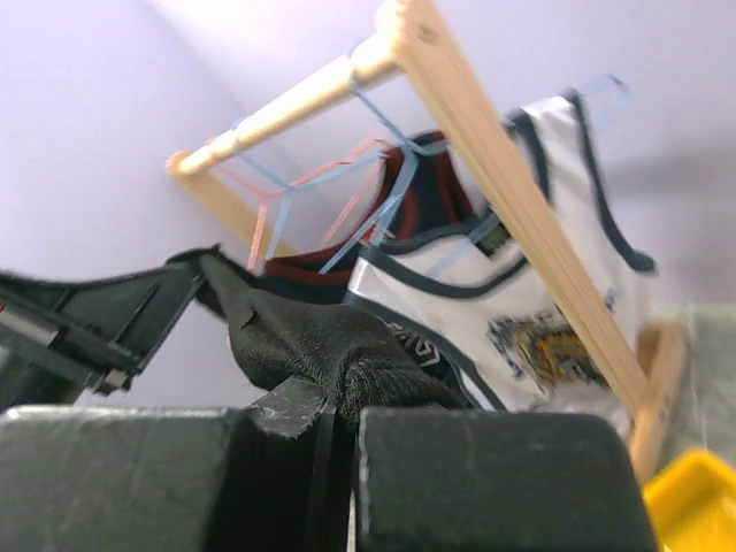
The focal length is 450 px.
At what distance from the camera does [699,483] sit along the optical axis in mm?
488

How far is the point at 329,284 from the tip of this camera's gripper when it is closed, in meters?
0.506

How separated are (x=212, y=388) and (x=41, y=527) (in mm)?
815

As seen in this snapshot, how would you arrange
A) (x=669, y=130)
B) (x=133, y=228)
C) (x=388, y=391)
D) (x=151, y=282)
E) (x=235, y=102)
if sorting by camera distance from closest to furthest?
1. (x=388, y=391)
2. (x=151, y=282)
3. (x=669, y=130)
4. (x=133, y=228)
5. (x=235, y=102)

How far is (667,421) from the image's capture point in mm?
568

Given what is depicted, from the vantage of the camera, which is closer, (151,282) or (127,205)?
(151,282)

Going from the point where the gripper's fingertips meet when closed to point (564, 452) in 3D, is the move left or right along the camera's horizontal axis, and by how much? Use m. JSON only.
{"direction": "right", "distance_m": 0.019}

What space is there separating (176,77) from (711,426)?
0.907 metres

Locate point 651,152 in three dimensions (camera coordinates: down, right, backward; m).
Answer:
(-0.140, 0.318, -0.517)

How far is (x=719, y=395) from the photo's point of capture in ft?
1.813

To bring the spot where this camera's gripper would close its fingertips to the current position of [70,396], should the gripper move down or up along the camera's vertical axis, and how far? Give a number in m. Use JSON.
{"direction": "down", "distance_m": 0.055}

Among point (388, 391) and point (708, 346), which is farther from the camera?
point (708, 346)

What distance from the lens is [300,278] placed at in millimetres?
632

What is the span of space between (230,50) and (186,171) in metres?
0.218

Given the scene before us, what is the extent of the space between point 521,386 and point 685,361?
0.244m

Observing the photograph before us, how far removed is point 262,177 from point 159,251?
243 millimetres

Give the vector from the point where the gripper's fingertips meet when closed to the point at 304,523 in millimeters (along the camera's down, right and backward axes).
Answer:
(15, -5, 88)

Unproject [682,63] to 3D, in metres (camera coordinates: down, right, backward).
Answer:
(-0.203, 0.296, -0.432)

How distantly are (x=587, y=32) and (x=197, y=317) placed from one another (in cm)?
68.3

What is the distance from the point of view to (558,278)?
16.96 inches

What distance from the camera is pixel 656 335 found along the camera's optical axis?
0.600m

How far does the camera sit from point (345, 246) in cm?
66.2

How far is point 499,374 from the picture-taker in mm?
536

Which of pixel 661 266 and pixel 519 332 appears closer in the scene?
pixel 519 332

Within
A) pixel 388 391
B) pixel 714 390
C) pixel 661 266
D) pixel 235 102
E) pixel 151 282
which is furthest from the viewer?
pixel 235 102

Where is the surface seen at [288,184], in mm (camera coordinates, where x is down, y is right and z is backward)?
(-175, -174, -886)

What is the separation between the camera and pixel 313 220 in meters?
0.934
